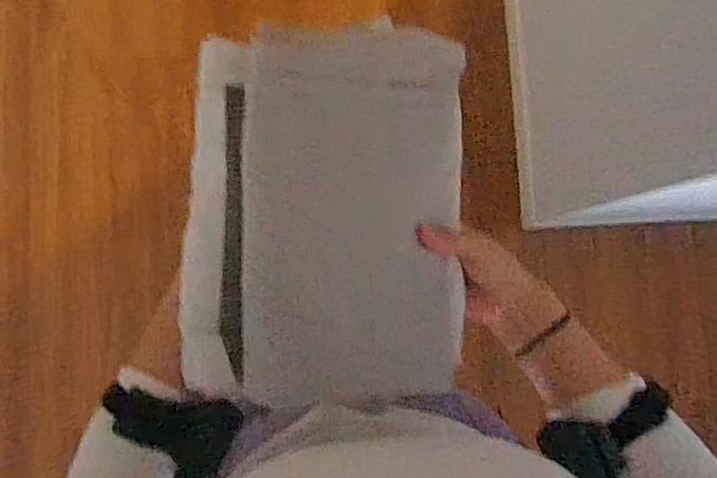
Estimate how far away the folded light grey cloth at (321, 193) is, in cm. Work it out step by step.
Endpoints: (321, 32), (321, 402)
Physical size: about 27.4 cm
Size in the image = 402 - 32 = 370 px
Focal length: about 570 px
Depth = focal length * physical size / size in the image = 570 * 27.4 / 370 = 42.2 cm
